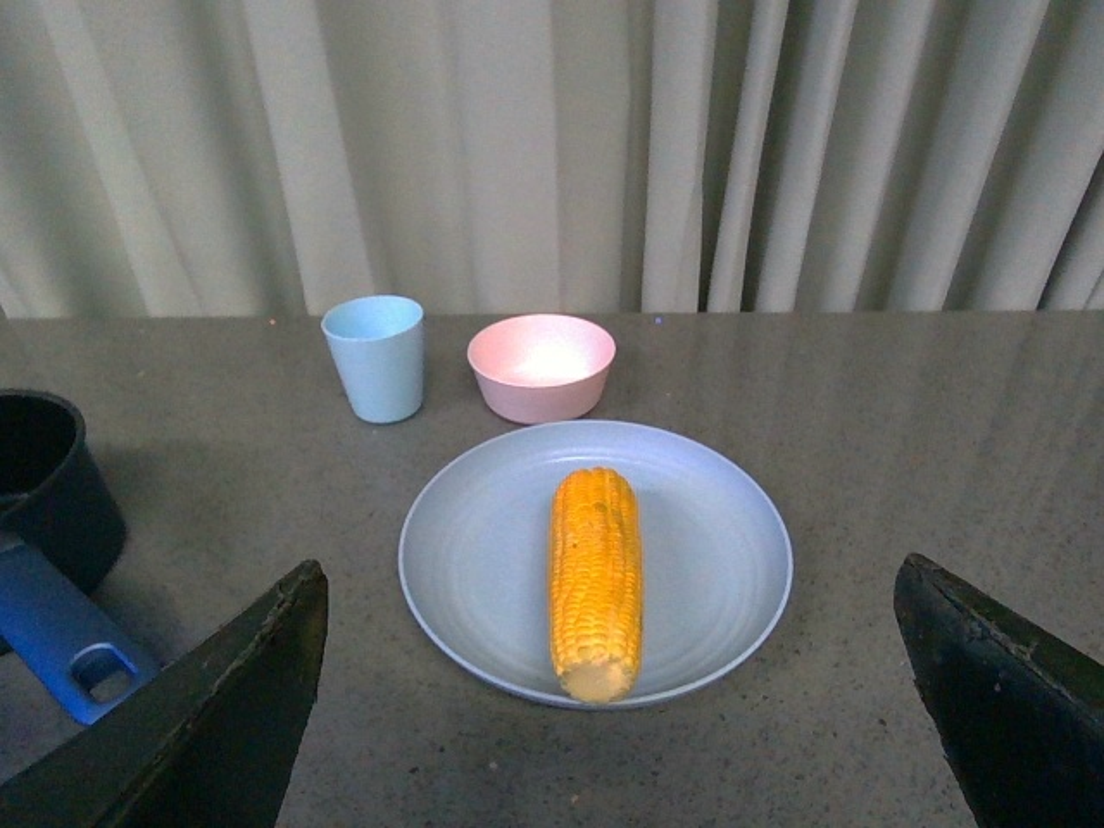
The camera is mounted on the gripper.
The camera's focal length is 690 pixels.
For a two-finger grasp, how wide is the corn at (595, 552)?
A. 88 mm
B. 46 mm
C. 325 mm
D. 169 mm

B

